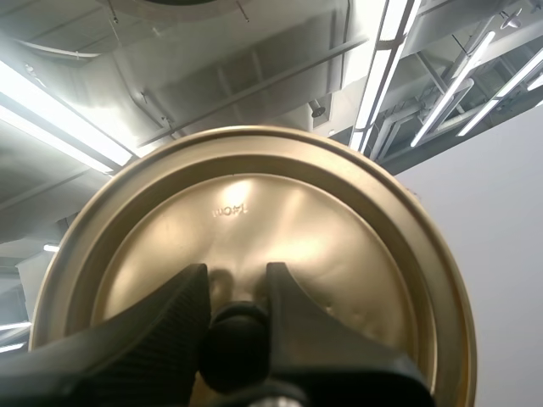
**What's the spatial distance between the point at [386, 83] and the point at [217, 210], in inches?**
101.7

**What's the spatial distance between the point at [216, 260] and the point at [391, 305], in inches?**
2.9

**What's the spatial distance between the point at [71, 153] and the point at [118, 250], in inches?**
71.9

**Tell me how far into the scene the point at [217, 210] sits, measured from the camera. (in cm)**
14.1

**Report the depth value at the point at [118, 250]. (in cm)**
14.0

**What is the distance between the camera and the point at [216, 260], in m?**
0.139

